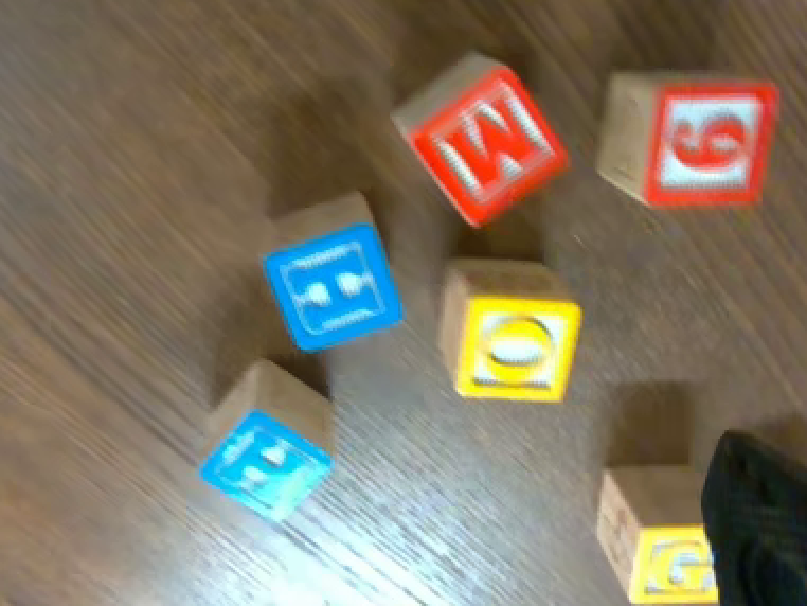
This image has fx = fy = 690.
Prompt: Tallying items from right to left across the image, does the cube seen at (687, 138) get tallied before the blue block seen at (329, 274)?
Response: yes

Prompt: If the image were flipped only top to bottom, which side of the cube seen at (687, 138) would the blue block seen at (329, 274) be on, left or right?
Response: left

